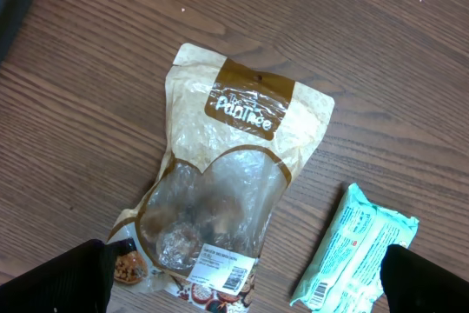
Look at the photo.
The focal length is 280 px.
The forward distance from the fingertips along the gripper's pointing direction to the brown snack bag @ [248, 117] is 171 mm.
